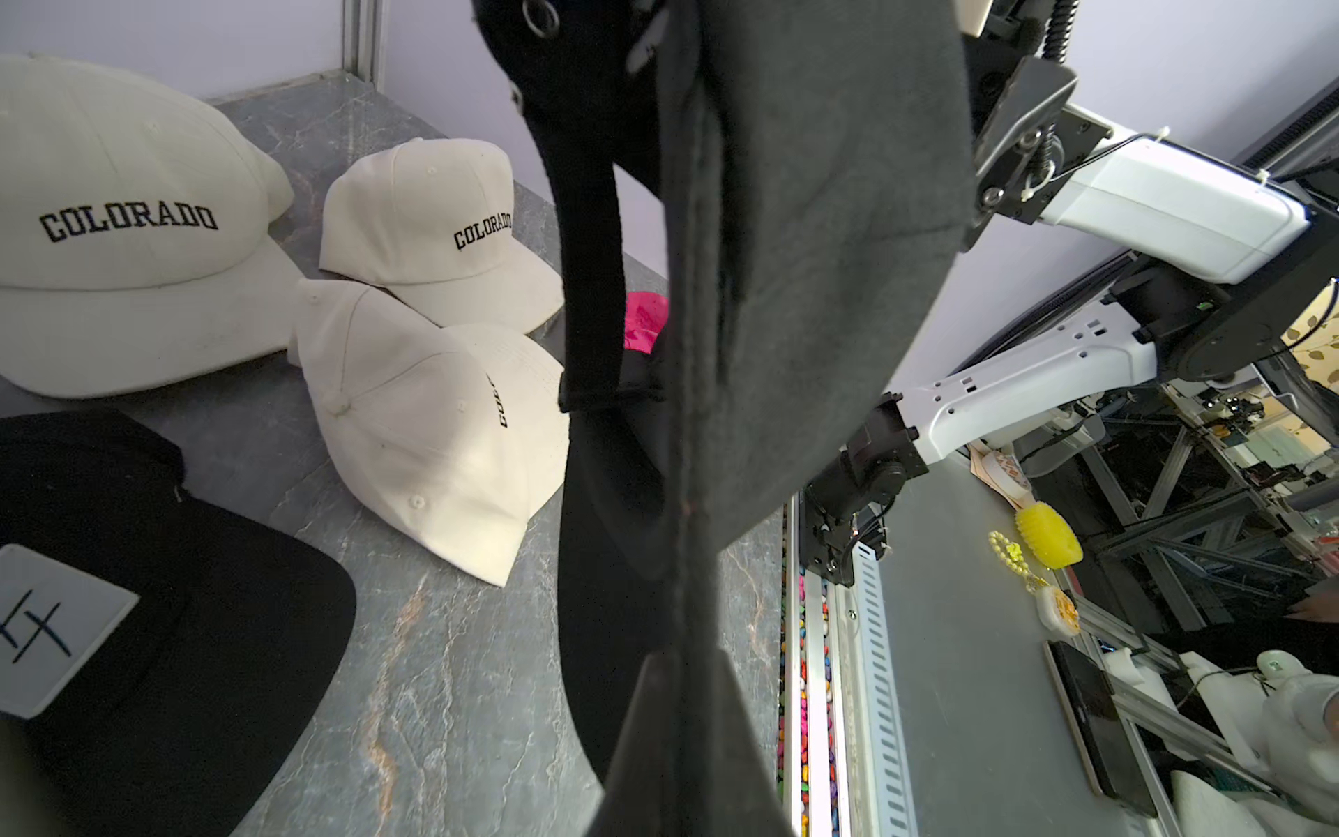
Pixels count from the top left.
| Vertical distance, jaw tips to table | 26.6 cm |
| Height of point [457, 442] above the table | 7.0 cm |
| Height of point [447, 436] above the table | 7.2 cm |
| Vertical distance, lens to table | 35.8 cm |
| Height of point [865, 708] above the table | 0.0 cm |
